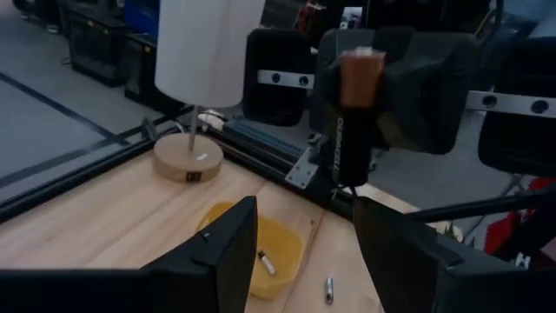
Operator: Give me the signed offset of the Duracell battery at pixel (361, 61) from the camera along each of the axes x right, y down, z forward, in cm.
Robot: (2.6, -3.1, 8.9)
